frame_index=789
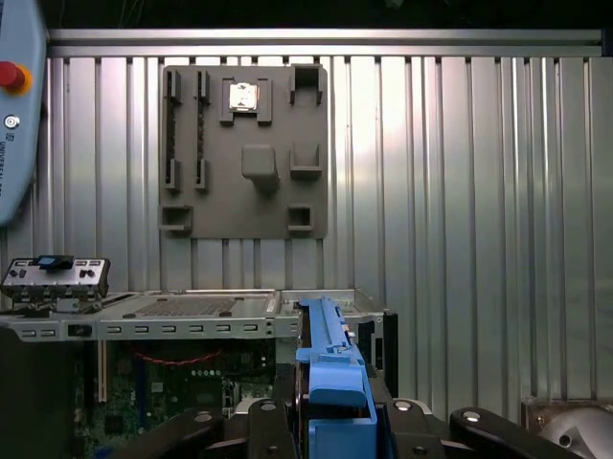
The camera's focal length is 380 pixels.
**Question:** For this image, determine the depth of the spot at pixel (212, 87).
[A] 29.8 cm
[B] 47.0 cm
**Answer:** [B] 47.0 cm

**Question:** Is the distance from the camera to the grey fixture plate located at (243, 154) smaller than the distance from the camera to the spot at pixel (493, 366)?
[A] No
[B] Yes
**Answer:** [B] Yes

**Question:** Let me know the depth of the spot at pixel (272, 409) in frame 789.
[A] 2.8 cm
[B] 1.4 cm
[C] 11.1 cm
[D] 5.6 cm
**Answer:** [C] 11.1 cm

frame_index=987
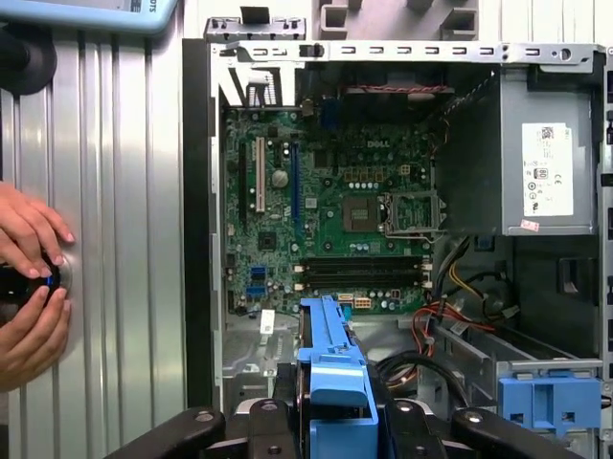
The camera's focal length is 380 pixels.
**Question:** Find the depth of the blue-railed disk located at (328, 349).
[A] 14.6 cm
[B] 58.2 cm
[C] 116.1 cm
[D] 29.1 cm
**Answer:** [A] 14.6 cm

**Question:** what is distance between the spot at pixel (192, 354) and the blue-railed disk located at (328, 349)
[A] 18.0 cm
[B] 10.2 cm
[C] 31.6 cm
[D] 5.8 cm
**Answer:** [A] 18.0 cm

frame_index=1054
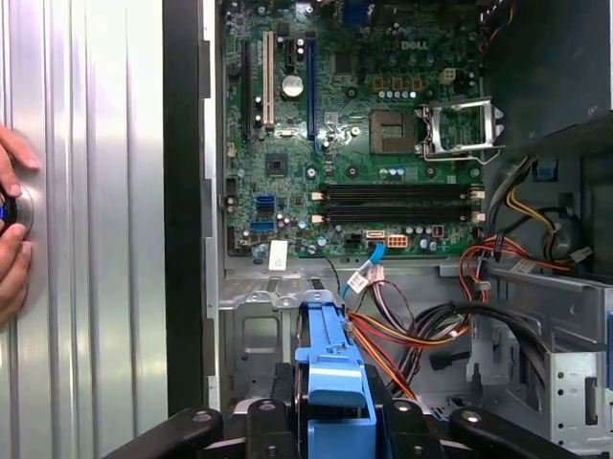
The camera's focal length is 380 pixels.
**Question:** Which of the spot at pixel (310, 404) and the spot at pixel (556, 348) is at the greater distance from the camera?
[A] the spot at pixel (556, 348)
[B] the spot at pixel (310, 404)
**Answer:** [A] the spot at pixel (556, 348)

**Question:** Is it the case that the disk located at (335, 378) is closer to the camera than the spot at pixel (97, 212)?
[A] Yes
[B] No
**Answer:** [A] Yes

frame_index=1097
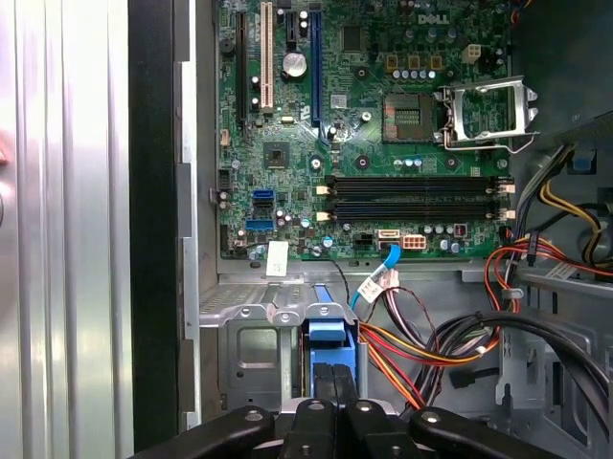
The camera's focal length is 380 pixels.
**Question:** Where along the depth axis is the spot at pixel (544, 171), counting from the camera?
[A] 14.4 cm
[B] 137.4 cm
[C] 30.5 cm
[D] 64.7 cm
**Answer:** [C] 30.5 cm

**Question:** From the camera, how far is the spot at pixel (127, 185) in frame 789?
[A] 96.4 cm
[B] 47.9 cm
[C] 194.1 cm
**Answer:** [B] 47.9 cm

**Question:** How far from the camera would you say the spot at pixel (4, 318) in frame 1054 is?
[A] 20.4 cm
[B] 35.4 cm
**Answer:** [B] 35.4 cm

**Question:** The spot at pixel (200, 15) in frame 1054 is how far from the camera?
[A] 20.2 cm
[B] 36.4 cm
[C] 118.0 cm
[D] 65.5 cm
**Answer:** [A] 20.2 cm

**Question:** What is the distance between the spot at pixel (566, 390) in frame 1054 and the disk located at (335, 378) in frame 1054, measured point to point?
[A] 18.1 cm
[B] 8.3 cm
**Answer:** [A] 18.1 cm

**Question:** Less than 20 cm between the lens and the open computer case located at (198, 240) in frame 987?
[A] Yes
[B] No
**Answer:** [B] No

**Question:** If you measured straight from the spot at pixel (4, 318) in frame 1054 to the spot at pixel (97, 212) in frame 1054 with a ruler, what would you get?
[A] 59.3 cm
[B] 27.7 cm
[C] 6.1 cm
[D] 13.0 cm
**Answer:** [D] 13.0 cm

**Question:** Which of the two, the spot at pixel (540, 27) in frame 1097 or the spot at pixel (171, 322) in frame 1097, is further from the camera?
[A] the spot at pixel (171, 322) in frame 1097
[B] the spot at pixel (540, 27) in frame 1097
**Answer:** [B] the spot at pixel (540, 27) in frame 1097

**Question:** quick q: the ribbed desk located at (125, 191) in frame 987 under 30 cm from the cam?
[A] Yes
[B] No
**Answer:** [B] No

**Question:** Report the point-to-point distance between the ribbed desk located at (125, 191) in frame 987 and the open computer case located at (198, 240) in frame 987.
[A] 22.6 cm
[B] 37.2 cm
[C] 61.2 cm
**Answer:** [A] 22.6 cm

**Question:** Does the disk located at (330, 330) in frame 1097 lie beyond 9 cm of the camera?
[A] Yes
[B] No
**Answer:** [A] Yes

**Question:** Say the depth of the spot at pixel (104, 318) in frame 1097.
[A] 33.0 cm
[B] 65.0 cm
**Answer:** [A] 33.0 cm

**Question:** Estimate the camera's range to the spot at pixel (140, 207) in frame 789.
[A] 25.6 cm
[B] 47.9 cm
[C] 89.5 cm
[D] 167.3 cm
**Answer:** [B] 47.9 cm

